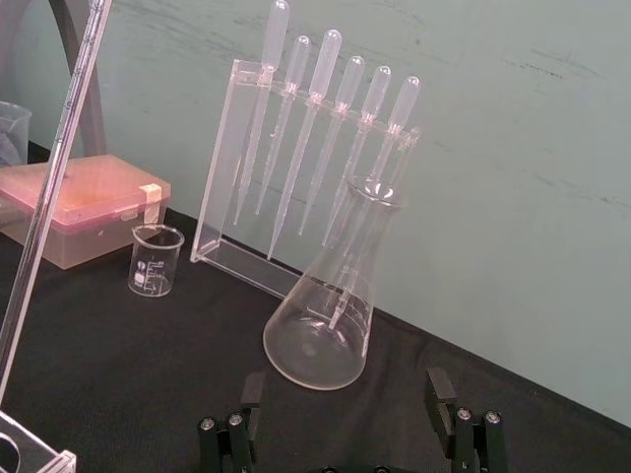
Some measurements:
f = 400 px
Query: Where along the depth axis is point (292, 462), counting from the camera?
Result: 243mm.
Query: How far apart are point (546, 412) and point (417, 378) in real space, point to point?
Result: 127mm.
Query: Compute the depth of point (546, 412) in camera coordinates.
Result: 354mm.
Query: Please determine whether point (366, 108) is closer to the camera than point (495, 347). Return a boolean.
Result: True
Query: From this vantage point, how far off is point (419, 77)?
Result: 575mm.
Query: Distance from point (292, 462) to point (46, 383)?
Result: 156mm.
